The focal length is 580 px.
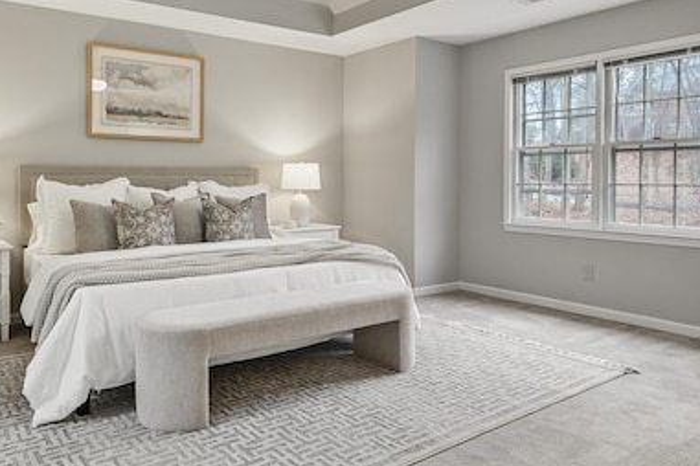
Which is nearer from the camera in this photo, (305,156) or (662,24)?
(662,24)

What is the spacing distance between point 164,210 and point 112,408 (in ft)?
5.44

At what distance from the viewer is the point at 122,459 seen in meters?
2.43

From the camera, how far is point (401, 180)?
226 inches

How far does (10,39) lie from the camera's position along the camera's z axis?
439cm

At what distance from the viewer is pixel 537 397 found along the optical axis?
3.13 metres

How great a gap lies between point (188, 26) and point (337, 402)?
3674mm

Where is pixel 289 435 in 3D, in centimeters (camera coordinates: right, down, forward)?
(-27, 89, 267)

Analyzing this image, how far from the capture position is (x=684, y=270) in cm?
435

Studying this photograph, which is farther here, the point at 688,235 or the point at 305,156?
the point at 305,156

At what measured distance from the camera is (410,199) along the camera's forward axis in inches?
222

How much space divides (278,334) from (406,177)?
3037 mm

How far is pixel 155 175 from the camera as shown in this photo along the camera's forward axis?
201 inches

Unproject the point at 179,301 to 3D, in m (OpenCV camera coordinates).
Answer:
(-0.88, 0.35, 3.02)

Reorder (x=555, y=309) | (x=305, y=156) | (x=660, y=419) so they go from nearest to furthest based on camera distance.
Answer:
1. (x=660, y=419)
2. (x=555, y=309)
3. (x=305, y=156)

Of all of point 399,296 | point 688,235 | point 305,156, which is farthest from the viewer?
point 305,156

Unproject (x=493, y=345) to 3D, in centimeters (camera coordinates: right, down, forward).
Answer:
(98, 76, 404)

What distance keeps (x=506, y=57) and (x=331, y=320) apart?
3.52m

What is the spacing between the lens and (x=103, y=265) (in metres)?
3.19

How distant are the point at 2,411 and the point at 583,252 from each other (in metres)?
4.30

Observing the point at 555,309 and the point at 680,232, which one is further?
the point at 555,309

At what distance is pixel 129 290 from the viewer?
290 centimetres

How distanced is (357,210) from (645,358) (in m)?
3.26
